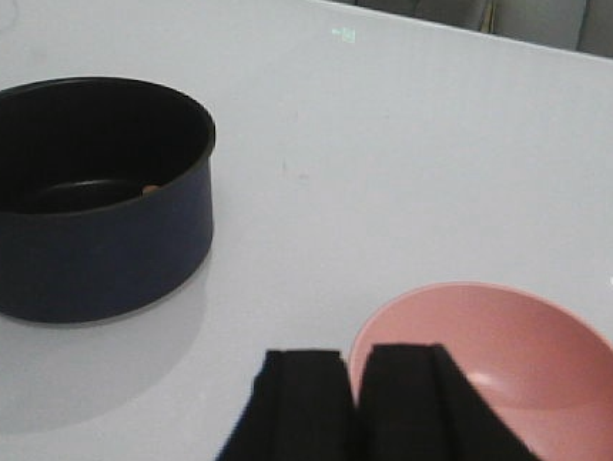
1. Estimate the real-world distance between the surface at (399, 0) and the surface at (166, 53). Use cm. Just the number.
51.7
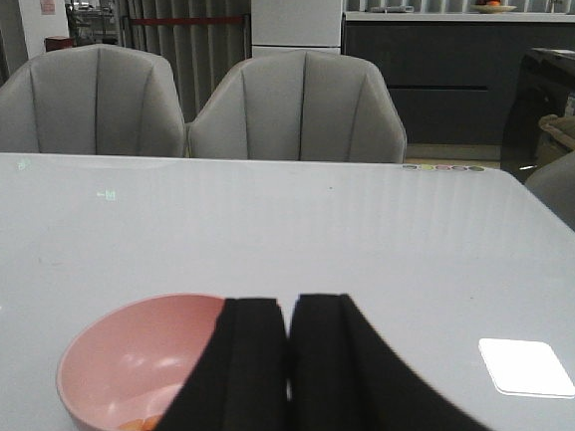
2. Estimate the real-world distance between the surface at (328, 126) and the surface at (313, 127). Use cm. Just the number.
3.8
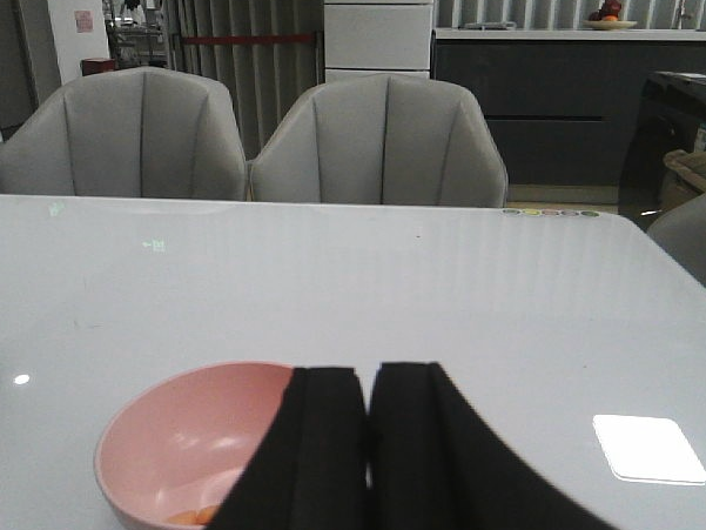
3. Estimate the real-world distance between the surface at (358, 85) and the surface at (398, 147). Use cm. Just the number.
15.2
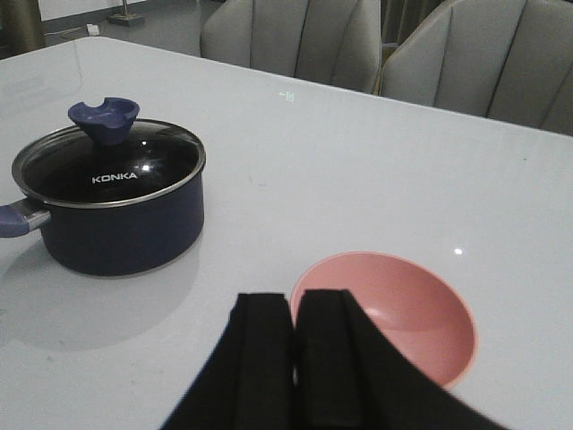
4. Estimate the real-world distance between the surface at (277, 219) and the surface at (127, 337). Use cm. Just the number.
21.0
